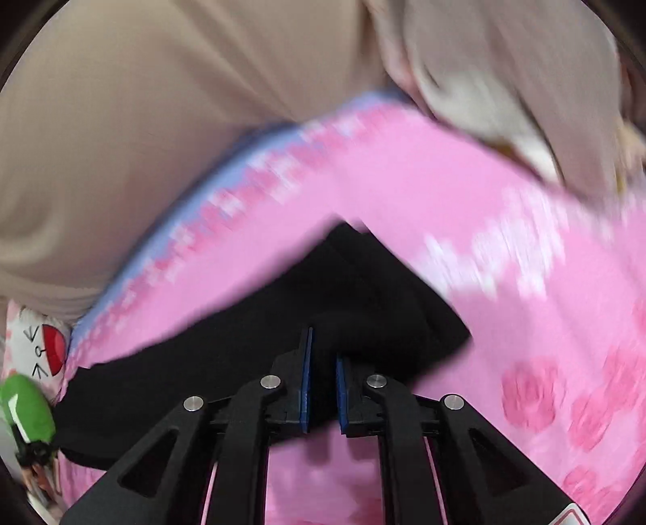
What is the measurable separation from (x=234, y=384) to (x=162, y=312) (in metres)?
0.181

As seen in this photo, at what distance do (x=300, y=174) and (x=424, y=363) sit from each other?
265mm

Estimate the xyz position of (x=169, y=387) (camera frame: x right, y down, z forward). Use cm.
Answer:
(-14.0, 10.4, 17.7)

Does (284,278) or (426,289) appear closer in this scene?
(426,289)

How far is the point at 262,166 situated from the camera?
1.182 ft

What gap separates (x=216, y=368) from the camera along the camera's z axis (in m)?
0.169

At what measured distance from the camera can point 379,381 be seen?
7.6cm

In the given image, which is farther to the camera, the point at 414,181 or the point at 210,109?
the point at 210,109

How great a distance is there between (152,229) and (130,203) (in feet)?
0.306

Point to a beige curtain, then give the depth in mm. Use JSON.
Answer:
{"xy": [161, 101], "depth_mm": 236}

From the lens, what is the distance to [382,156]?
0.807 ft

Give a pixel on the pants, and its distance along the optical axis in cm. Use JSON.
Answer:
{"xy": [355, 291], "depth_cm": 15.4}

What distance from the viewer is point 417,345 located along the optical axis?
11.5 cm

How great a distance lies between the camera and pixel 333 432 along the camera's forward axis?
0.370 feet

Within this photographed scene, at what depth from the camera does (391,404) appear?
2.53 inches

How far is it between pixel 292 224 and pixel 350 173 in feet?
0.275

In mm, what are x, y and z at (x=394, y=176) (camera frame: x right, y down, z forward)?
(65, -90, 218)

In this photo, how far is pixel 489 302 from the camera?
0.390 feet

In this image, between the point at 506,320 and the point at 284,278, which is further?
the point at 284,278
